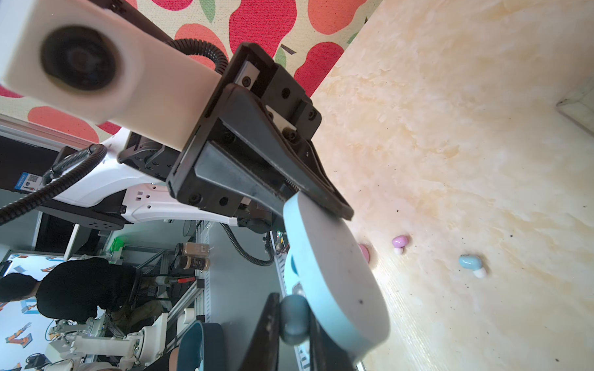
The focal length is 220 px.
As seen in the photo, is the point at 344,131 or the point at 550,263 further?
the point at 344,131

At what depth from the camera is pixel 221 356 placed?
1.835 ft

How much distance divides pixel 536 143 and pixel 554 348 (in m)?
0.193

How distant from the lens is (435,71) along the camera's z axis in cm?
36.3

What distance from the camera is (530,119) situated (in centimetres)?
26.3

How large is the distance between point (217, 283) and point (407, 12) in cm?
82.7

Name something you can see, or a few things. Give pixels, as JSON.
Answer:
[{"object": "person", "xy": [71, 289]}]

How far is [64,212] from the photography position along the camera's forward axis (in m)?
0.288

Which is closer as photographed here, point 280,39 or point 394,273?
point 394,273

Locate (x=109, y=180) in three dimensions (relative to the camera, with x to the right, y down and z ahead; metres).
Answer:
(-0.216, -0.005, 0.249)

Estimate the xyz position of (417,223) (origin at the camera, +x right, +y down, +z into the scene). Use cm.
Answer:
(17.5, 5.1, 32.4)

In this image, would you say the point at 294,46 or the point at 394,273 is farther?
the point at 294,46

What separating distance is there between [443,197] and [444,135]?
3.47 inches

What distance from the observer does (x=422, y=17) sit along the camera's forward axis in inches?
16.04

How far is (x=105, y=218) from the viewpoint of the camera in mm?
327

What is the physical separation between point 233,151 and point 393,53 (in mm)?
456

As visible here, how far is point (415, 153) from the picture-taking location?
0.352m

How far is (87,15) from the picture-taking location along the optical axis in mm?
61
